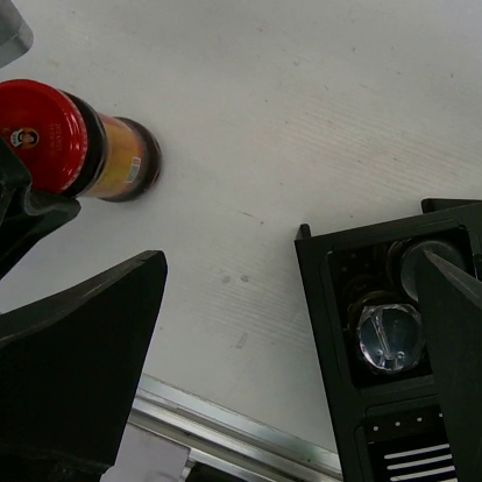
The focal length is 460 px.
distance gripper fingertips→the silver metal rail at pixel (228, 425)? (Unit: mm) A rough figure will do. About 291 mm
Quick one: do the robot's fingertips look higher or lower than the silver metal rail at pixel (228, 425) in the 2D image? Higher
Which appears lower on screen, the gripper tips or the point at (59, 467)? The point at (59, 467)
